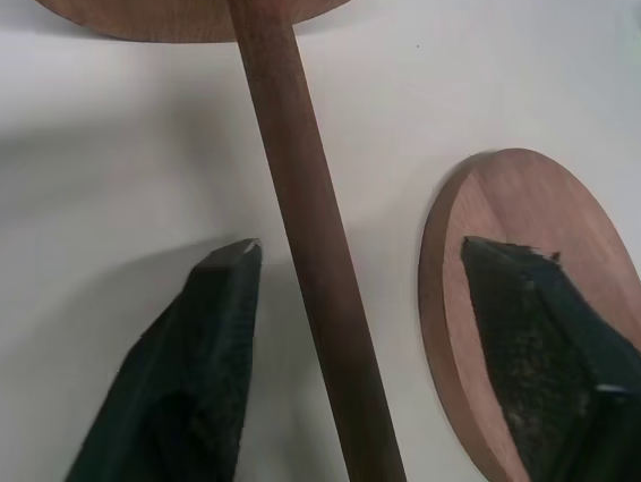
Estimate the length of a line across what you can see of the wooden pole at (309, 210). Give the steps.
Real size ≈ 1.2 cm
Edges: (283, 217), (336, 203)
Apparent size = √((336 − 283)² + (217 − 203)²) = 55 px
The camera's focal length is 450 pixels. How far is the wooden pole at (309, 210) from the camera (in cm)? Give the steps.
Depth = focal length × real size / apparent size = 450 × 1.2 / 55 = 9.8 cm
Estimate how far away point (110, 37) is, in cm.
12.5
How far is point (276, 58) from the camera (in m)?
0.10
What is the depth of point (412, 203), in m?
0.17
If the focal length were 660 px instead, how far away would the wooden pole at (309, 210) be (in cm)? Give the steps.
Depth = focal length × real size / apparent size = 660 × 1.2 / 55 = 14.4 cm
